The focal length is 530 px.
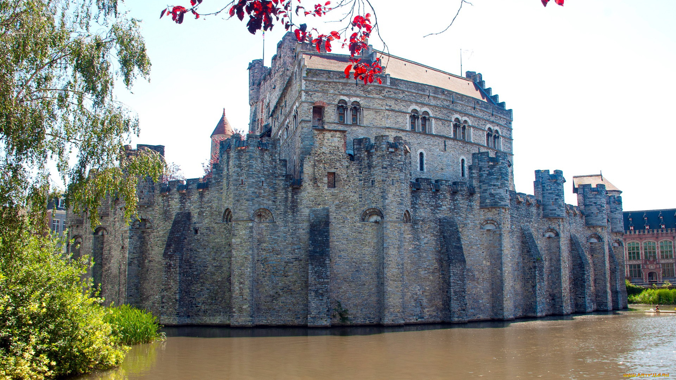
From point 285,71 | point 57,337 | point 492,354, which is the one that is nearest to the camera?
point 57,337

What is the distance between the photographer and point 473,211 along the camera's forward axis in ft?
88.8

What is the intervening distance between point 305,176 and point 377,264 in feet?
16.8

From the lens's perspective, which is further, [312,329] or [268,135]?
[268,135]

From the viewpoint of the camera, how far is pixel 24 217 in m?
12.7

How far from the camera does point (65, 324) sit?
13.0m

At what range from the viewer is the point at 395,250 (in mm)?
23250

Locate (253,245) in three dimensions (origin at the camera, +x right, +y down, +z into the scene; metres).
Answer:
(-3.64, 2.39, 22.86)

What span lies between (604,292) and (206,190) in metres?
26.3

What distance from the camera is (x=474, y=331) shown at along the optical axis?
2180cm

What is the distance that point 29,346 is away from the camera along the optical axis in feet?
39.0

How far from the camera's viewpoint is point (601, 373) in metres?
13.4

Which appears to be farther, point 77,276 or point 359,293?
point 359,293

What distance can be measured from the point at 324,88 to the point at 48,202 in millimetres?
18796

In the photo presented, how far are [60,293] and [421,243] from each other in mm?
16055

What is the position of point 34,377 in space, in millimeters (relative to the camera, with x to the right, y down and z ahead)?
(-6701, 4150, 11711)

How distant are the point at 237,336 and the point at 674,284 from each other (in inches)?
1944

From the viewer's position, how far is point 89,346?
13422 mm

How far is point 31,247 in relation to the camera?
13367mm

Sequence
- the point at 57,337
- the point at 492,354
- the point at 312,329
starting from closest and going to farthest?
the point at 57,337 → the point at 492,354 → the point at 312,329

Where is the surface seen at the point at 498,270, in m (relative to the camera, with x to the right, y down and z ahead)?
(8.10, 4.03, 26.70)

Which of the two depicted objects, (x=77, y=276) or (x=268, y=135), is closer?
(x=77, y=276)

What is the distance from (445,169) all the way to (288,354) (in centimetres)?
2027
